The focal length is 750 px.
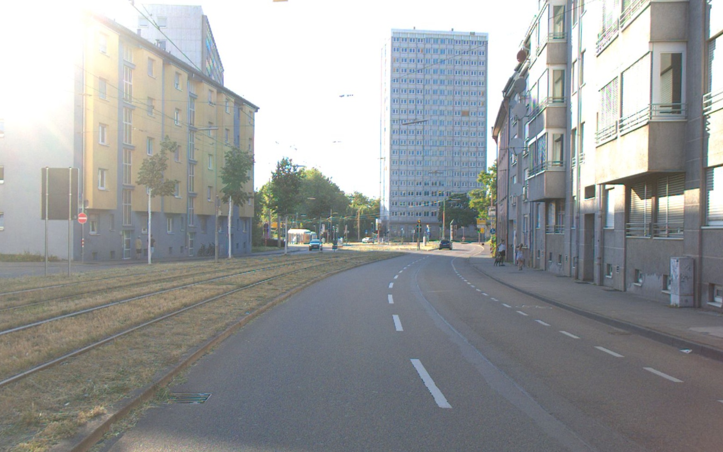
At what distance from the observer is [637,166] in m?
19.2

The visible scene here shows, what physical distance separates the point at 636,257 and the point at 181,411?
18.9 meters

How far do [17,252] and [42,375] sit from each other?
43.1 metres

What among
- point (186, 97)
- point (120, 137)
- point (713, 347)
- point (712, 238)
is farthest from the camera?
point (186, 97)

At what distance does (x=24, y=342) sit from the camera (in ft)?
29.7

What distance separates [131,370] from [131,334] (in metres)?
2.67

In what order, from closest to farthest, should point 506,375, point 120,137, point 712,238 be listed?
point 506,375
point 712,238
point 120,137

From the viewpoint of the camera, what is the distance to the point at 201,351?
9.45 m

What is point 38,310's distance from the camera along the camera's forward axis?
12.7 metres

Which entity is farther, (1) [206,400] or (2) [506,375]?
(2) [506,375]

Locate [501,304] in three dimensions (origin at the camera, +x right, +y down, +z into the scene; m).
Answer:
(3.47, 1.87, 18.70)

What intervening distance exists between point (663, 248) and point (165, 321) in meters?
13.9

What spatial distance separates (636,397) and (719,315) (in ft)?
28.1

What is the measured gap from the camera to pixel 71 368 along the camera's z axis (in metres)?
7.61

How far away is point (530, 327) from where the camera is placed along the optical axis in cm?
1363

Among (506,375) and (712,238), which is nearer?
(506,375)

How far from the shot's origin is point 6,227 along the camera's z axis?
1820 inches

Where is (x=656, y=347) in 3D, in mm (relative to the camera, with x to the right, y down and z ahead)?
(4443, 1751, 11367)

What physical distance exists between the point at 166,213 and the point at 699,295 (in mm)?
48299

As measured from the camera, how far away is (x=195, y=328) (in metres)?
11.1

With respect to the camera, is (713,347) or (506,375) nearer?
(506,375)

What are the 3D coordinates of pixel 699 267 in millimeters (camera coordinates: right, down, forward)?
(7695, 911, 17245)

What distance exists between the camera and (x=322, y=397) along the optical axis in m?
7.09
